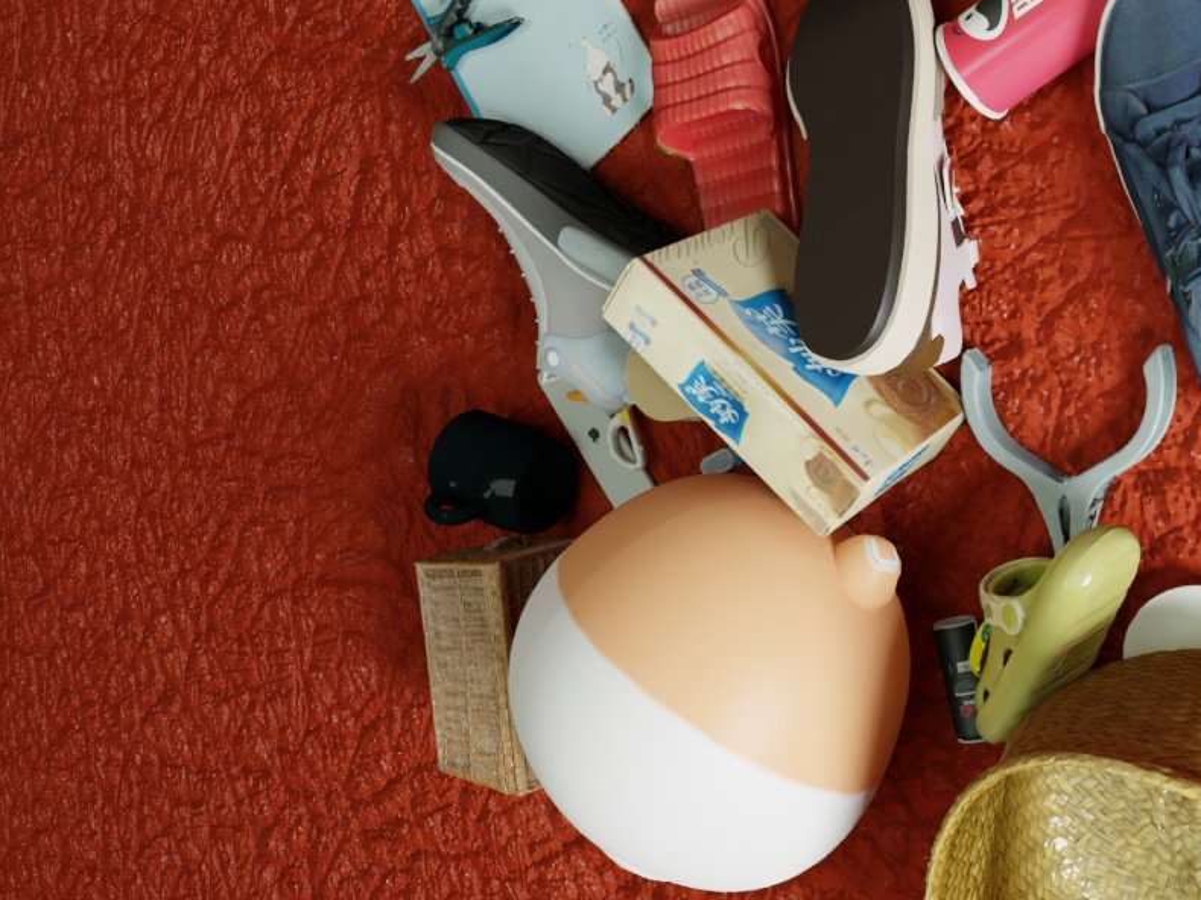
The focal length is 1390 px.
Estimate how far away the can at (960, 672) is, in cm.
95.2
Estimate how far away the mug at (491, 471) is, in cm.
112.9
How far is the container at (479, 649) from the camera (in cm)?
113.7
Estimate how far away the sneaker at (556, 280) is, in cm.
108.6
